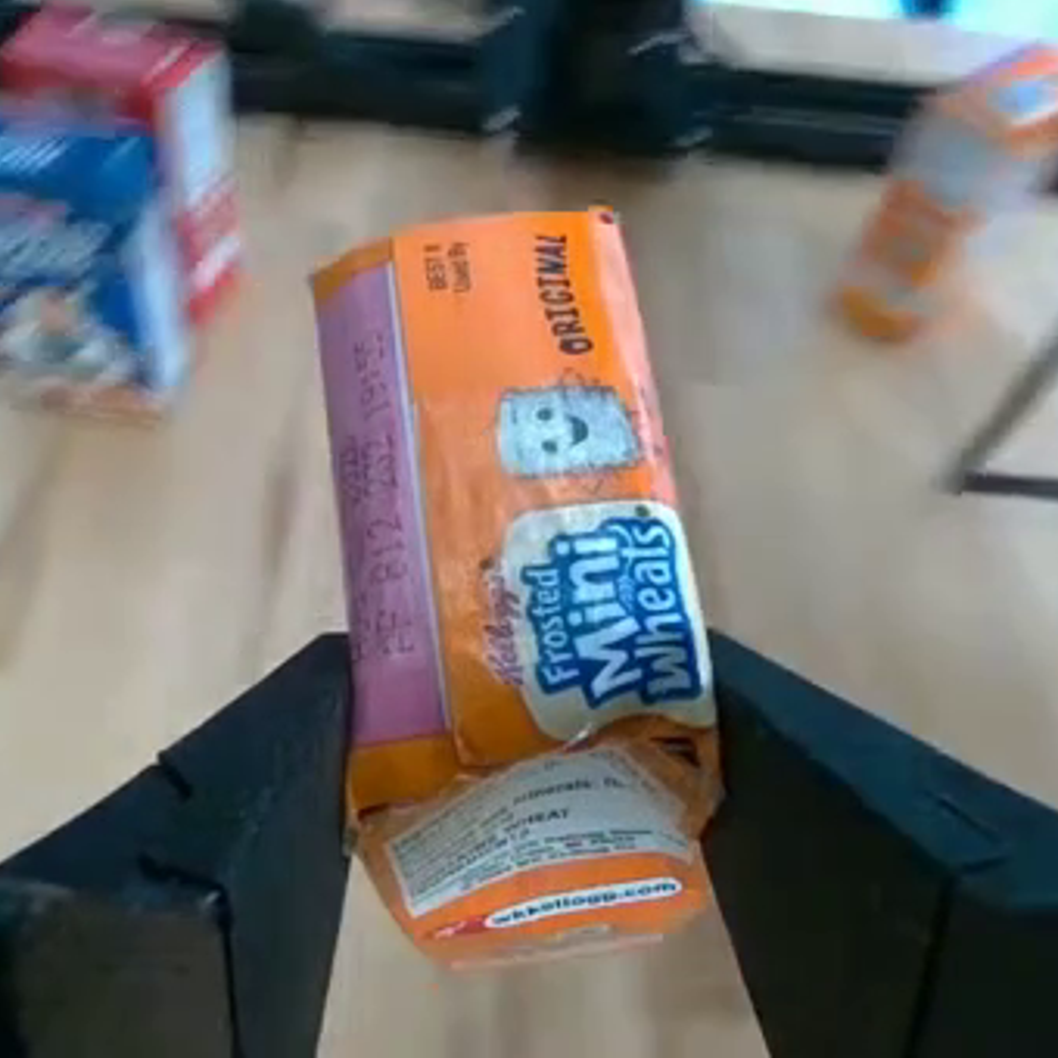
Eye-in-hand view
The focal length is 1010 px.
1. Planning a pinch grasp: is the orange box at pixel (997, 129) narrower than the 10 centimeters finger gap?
yes
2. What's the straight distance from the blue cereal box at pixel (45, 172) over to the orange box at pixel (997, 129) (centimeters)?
37.4 centimeters
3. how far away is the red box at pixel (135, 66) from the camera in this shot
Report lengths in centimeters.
38.9 centimeters
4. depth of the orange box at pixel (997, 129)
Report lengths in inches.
16.2 inches
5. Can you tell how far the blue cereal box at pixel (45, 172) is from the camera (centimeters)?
34.6 centimeters
